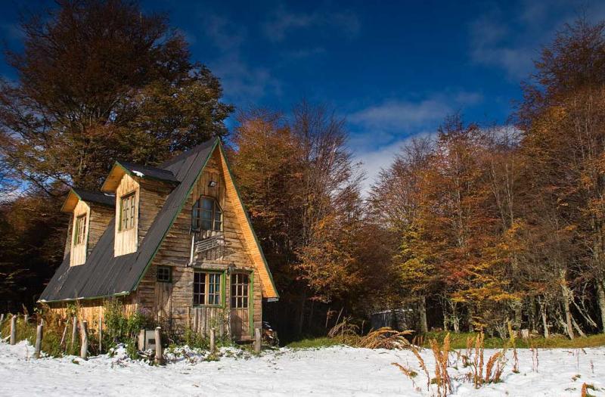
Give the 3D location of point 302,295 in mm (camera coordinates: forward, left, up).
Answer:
(22328, 18, -4657)

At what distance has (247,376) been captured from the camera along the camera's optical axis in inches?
426

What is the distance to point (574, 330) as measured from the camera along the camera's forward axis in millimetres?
23656

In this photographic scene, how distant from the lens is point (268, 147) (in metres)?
23.0

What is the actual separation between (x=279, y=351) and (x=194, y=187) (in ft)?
20.8

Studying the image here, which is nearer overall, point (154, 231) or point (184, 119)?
point (154, 231)

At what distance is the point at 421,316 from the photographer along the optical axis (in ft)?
89.1

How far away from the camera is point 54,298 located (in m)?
17.6

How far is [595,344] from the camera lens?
17250mm

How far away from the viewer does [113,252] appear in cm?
1625

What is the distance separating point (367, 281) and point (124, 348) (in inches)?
546

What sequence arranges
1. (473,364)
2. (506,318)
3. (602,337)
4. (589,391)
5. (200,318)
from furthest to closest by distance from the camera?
(506,318)
(602,337)
(200,318)
(473,364)
(589,391)

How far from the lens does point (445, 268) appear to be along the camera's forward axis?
2289cm

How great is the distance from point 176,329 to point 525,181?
18.8m

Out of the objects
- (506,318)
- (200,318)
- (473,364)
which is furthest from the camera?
(506,318)

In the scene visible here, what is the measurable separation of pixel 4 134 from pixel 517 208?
27.0 metres

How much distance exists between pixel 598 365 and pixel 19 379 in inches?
525

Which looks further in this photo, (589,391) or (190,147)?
(190,147)

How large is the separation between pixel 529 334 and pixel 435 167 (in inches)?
370

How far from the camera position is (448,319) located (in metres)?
27.2

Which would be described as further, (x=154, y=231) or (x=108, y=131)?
(x=108, y=131)

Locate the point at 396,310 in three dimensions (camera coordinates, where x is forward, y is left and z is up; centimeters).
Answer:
(3150, -639, -760)

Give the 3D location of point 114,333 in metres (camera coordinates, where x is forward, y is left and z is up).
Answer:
(12.86, 5.21, -3.75)
